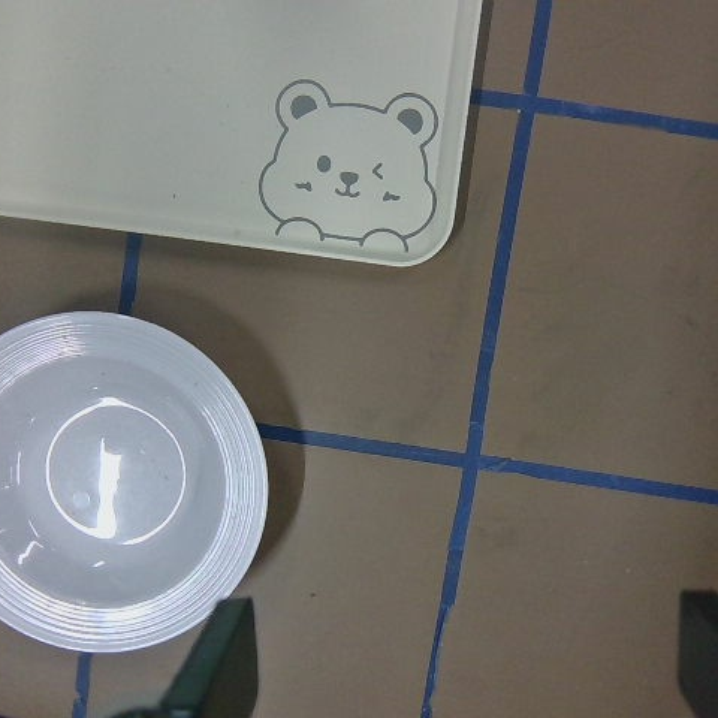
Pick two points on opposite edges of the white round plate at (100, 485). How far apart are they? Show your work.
True size ≈ 22.6 cm
Edge pixels: (98, 313), (98, 651)
Size in the image = 651 − 313 = 338 px
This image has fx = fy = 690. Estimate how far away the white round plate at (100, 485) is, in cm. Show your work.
Depth = focal length × true size / size in the image = 690 × 22.6 / 338 = 46.1 cm
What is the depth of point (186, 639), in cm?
48.3
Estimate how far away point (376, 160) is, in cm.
45.1
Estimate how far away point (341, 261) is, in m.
0.458
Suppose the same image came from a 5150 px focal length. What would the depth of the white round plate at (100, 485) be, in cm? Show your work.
Depth = focal length × true size / size in the image = 5150 × 22.6 / 338 = 344.3 cm
